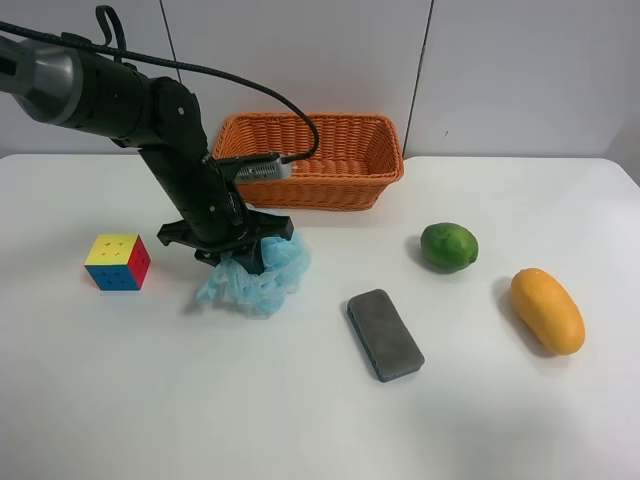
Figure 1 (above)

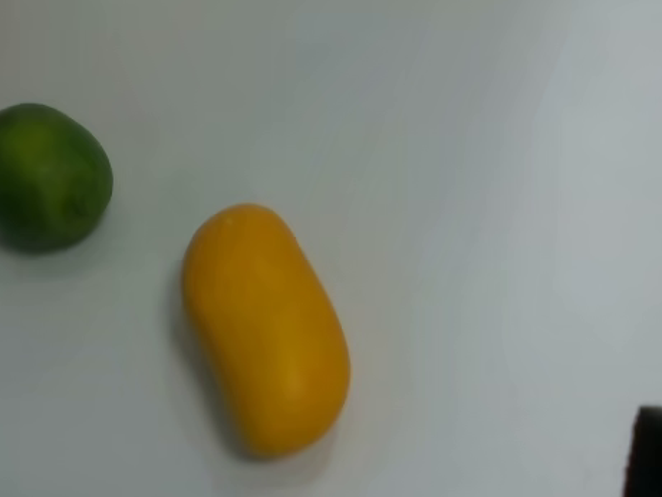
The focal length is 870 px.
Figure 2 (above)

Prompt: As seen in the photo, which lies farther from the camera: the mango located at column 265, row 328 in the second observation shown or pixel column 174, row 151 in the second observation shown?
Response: pixel column 174, row 151 in the second observation shown

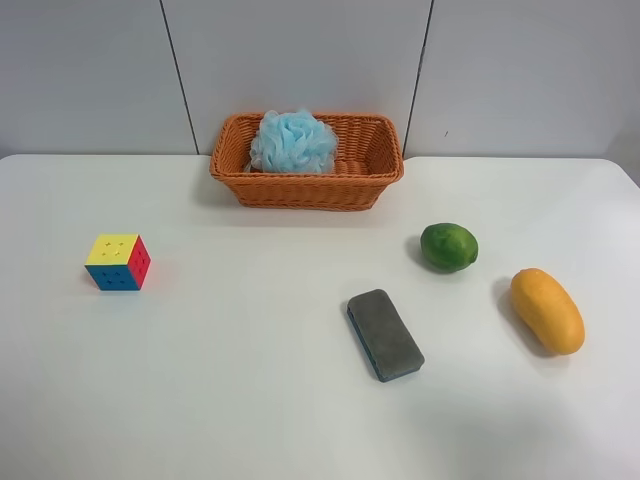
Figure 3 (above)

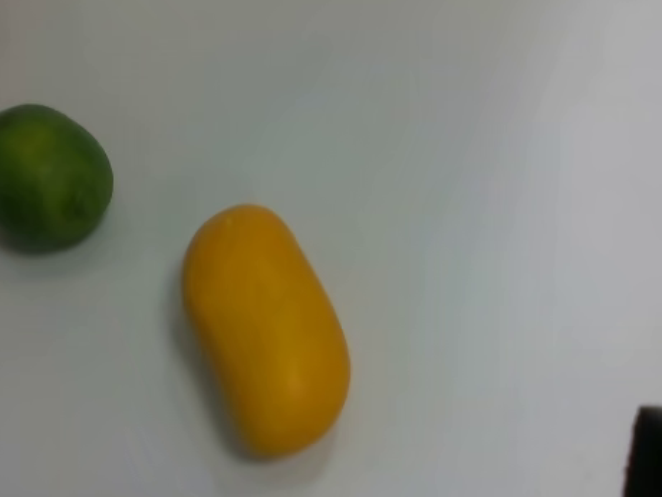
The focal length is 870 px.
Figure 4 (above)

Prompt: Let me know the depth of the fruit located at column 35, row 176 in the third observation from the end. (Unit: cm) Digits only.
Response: 30.3

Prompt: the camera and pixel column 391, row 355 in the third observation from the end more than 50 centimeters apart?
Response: no

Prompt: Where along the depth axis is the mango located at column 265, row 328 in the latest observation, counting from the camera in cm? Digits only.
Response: 28.6

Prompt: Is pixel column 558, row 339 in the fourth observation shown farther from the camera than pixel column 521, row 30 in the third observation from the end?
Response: no

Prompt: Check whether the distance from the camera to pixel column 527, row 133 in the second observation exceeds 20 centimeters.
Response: yes

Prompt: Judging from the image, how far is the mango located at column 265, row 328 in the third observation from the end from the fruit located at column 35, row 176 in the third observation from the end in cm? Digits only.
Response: 9.8

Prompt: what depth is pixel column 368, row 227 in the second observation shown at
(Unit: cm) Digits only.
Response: 35.6

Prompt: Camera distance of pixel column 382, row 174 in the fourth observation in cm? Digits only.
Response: 38.0

